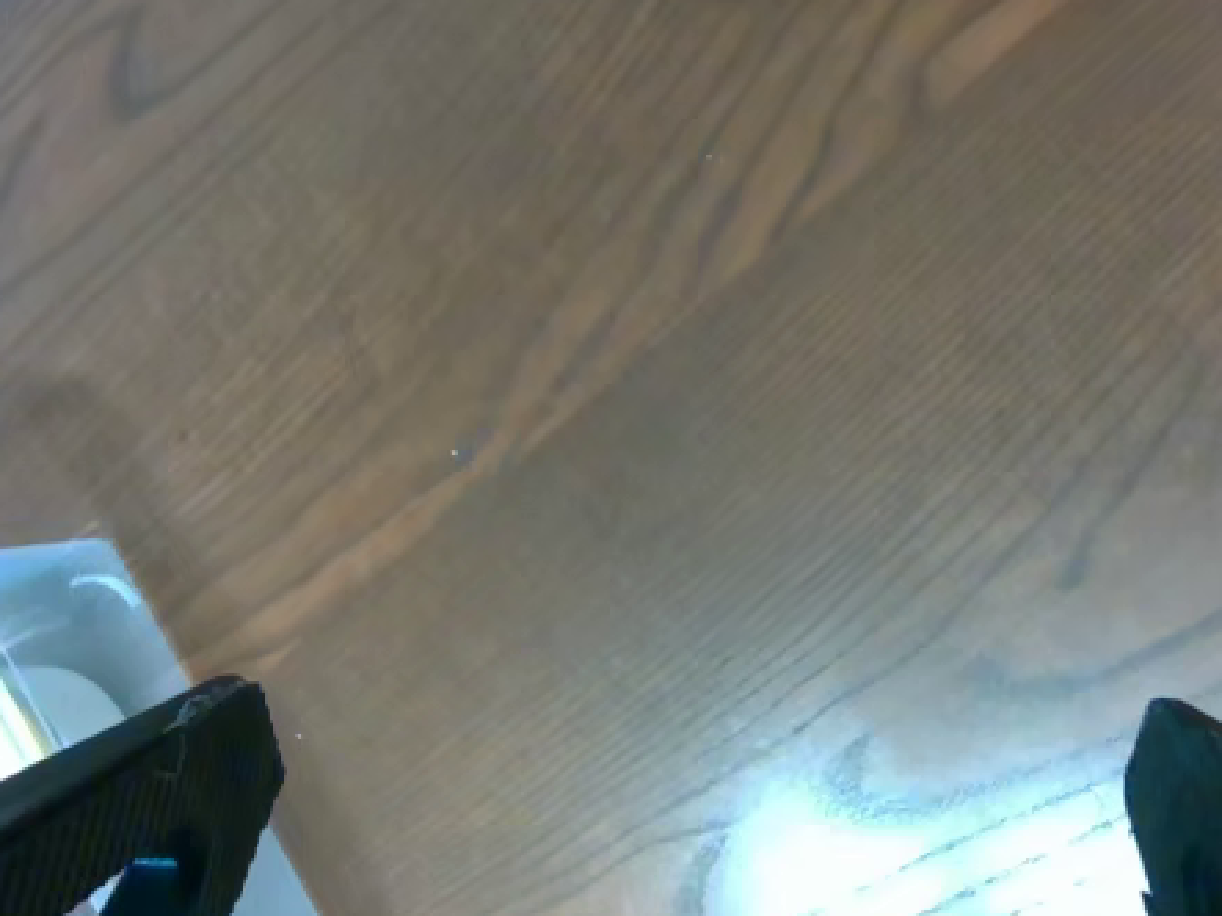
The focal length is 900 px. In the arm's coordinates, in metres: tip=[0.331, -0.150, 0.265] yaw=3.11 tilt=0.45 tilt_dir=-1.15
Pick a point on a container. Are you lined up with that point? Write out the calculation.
Container: pixel (26, 622)
Spot straight below the gripper: (830, 503)
Error right in the picture: about -0.338 m
Error up in the picture: about -0.058 m
Picture right, in the arm's axes = (cos(yaw), sin(yaw)) = (cos(3.11), sin(3.11)) = (-1.000, 0.032)
Picture up, in the arm's axes = (-sin(yaw), cos(yaw)) = (-0.032, -1.000)
Move = error right * picture right + error up * picture up = -0.338 * (-1.000, 0.032) + (-0.058) * (-0.032, -1.000) = (0.340, 0.047) m
Target = tip + move = (0.331, -0.150) + (0.340, 0.047) = (0.671, -0.103) m
Length of the move = sqrt(0.340^2 + 0.047^2) = 0.343 m
Lined up (within 0.02 m)? 0.343 >= 0.02, so no
